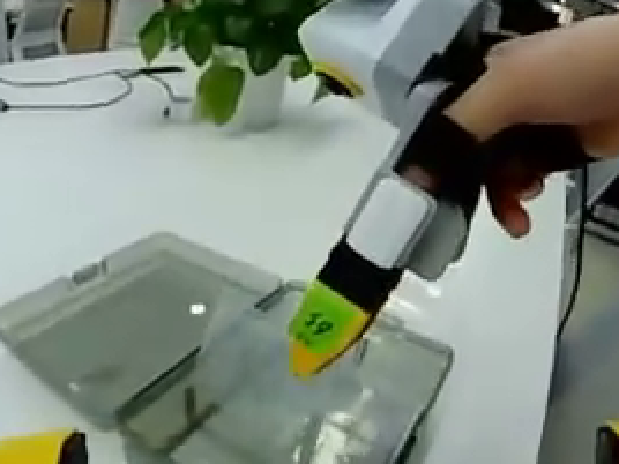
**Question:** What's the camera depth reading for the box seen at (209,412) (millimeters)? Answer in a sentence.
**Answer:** The range from the camera to the box seen at (209,412) is 257 mm.

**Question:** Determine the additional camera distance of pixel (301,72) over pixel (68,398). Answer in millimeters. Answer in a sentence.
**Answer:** How much farther pixel (301,72) is than pixel (68,398) from the camera: 586 mm.

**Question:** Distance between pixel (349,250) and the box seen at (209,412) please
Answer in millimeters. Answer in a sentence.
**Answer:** Going straight from pixel (349,250) to the box seen at (209,412) covers 140 mm.

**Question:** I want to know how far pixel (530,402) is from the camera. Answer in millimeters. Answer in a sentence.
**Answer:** Seen from the camera, pixel (530,402) lies at a depth of 306 mm.

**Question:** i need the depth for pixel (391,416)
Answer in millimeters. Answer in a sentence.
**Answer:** The camera depth at pixel (391,416) is 278 mm.

